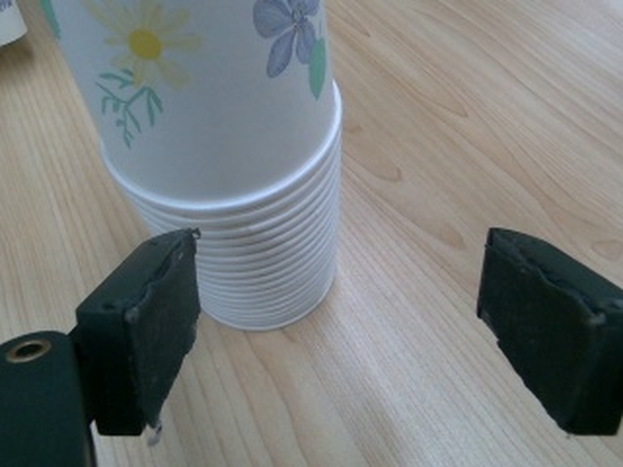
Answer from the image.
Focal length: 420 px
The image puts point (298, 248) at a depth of six inches.
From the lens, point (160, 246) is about four inches away.
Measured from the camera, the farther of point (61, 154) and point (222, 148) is point (61, 154).
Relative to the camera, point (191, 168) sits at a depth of four inches.
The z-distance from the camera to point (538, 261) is three inches.
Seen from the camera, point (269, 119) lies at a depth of four inches.
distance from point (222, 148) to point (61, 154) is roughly eight inches
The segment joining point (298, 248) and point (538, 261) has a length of three inches.
